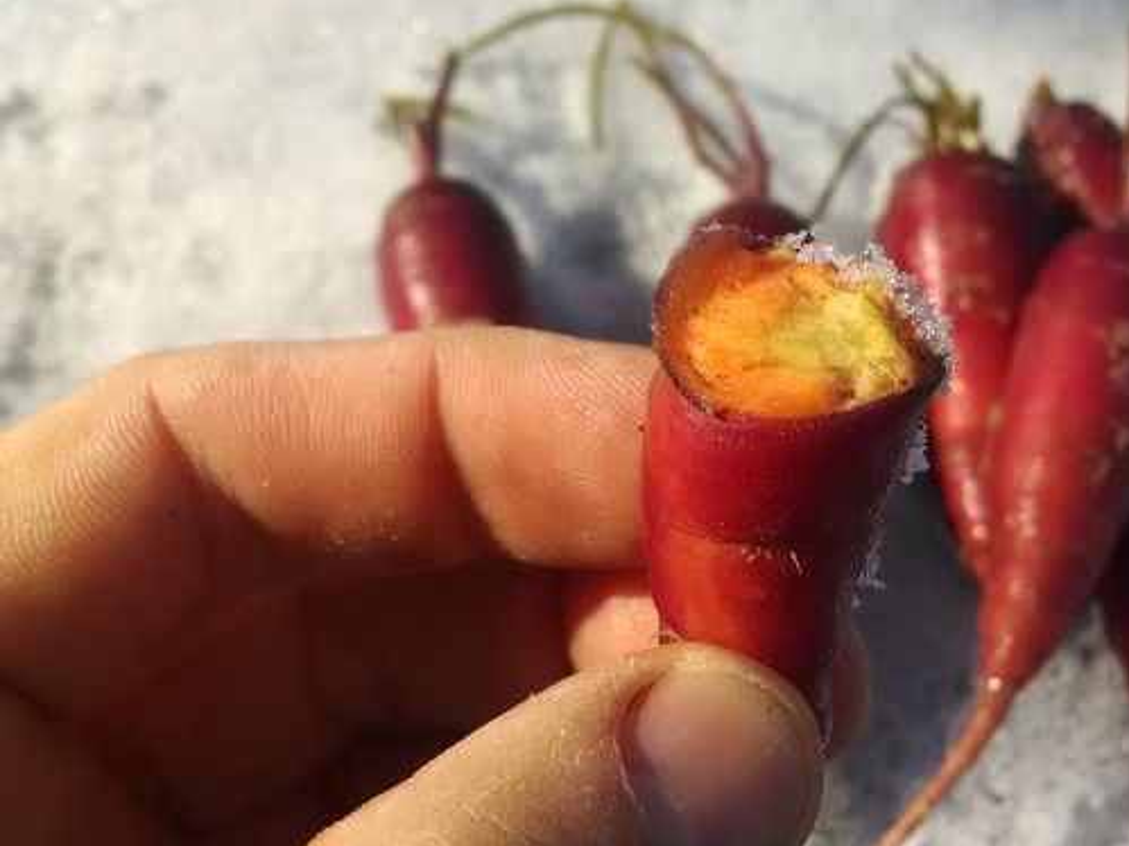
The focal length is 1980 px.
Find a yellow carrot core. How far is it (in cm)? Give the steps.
Location: (788, 331)
Edge pixels: (664, 315), (935, 356)
Size in pixels = sqrt((935 - 664)**2 + (356 - 315)**2) = 274 px
Actual size ~ 2.4 cm
Distance = focal length * actual size / size in pixels = 1980 * 2.4 / 274 = 17.3 cm
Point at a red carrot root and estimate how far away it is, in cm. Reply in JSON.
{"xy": [1057, 467], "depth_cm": 28.0}
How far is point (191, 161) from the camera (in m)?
0.34
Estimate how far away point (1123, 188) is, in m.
0.31
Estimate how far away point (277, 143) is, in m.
0.35
